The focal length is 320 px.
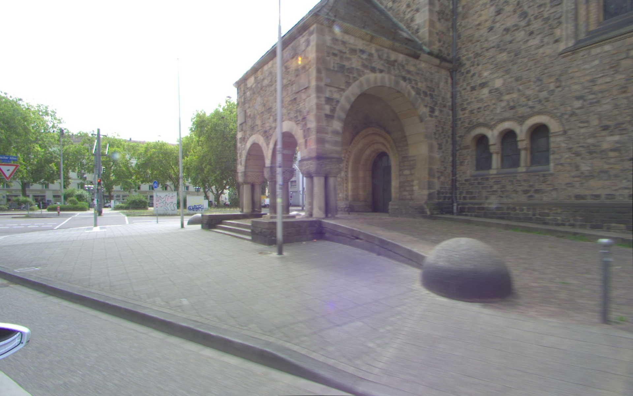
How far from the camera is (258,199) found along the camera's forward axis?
15465 millimetres

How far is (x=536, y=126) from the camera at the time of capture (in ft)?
37.8

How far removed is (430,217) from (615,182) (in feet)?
18.3

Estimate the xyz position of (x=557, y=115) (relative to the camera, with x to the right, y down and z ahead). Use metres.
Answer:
(7.99, -2.80, 10.74)

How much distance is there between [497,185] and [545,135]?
7.31 ft

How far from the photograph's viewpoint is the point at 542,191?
1113 cm

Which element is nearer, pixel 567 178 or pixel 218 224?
pixel 567 178

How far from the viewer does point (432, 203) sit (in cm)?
1299

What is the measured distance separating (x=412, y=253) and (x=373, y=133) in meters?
10.4

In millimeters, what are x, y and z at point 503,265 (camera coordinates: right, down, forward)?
(2601, 820, 4510)

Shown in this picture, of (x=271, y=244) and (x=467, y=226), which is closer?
(x=271, y=244)

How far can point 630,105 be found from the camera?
9.30 meters

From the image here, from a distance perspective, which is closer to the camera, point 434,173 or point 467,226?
point 467,226

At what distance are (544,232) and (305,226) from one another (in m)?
6.85

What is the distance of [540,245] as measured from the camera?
26.2ft

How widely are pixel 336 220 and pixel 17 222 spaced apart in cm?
2399

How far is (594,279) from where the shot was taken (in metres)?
5.23

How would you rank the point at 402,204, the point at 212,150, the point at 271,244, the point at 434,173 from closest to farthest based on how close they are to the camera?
1. the point at 271,244
2. the point at 434,173
3. the point at 402,204
4. the point at 212,150

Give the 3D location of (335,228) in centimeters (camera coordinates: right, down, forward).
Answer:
(54, 68, 935)

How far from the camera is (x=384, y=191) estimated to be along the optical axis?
16.3 m

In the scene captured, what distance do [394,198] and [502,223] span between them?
16.3ft

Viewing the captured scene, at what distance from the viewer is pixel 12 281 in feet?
21.2

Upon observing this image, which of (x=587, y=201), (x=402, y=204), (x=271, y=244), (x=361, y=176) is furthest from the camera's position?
(x=361, y=176)
